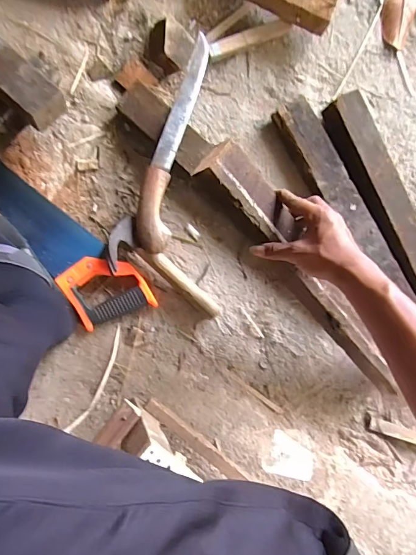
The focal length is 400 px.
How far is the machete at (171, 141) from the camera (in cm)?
64.3
